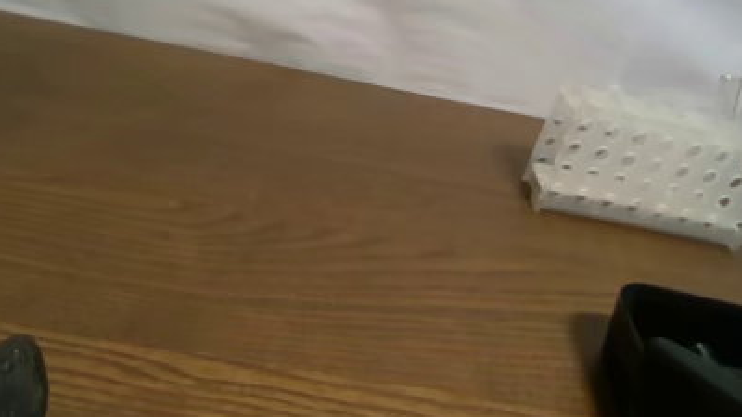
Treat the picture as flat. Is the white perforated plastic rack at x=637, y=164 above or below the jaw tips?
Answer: above
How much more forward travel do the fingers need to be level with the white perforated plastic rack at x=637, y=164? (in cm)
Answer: 35.3 cm
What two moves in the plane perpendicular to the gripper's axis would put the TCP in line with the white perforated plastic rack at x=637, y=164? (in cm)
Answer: 21.1 cm to the right; 14.0 cm down
